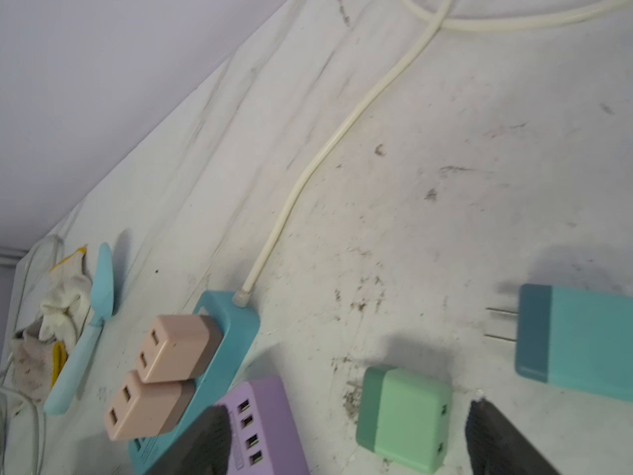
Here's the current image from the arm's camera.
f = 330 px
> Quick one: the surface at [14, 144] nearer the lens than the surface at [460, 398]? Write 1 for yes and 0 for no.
0
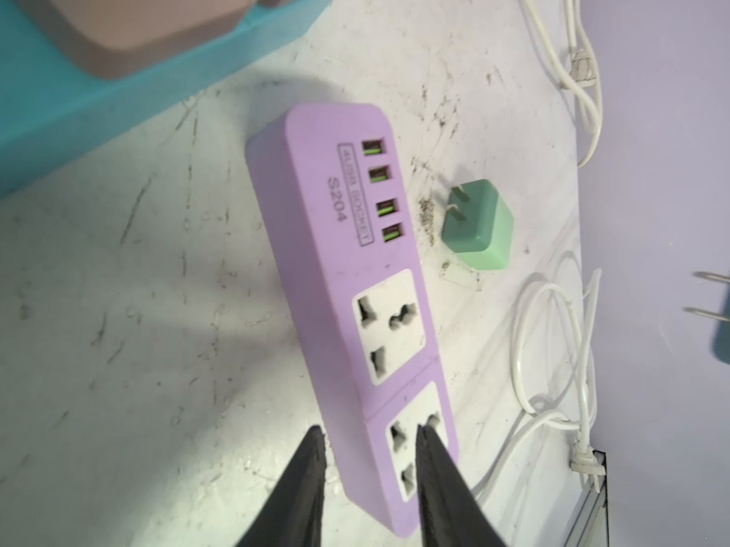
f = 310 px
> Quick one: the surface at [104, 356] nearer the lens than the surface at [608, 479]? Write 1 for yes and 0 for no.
1
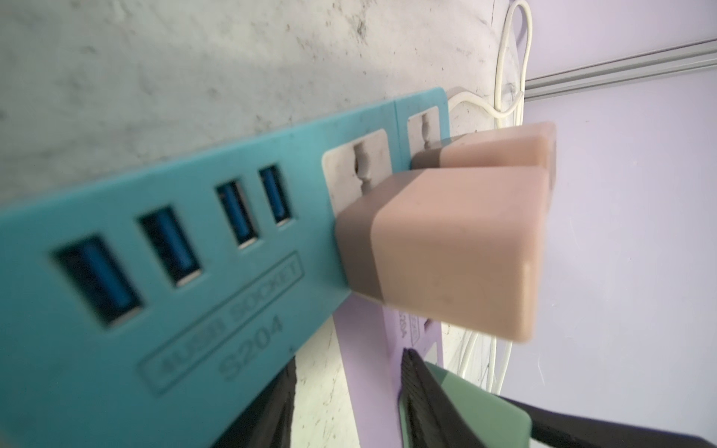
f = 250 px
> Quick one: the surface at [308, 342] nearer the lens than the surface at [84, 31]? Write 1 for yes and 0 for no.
0
